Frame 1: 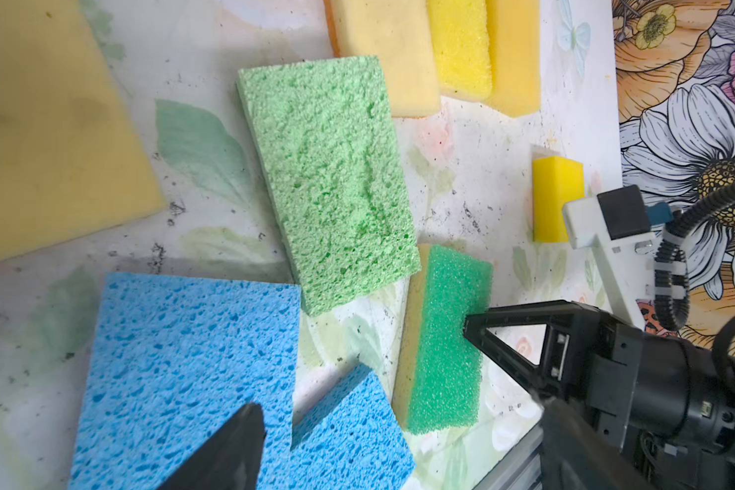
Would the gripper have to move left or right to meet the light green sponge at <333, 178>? left
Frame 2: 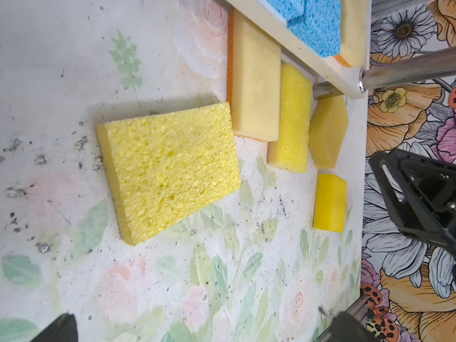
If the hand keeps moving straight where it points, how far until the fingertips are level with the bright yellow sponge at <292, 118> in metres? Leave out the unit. 0.253
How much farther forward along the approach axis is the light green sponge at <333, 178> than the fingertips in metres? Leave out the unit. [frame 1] 0.105
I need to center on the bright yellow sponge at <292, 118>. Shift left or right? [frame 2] right
